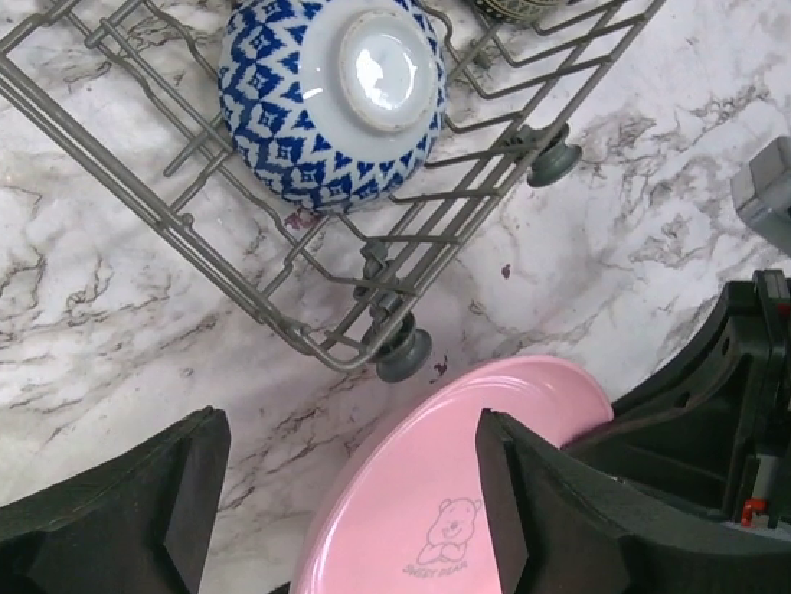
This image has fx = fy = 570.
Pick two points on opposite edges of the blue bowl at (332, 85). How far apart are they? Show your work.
Real span ≈ 10.4 cm
Opposite edges: (222, 105), (444, 105)
Apparent span = 444 − 222 = 222 px
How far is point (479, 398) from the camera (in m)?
0.254
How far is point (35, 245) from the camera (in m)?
0.252
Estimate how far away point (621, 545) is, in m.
0.067
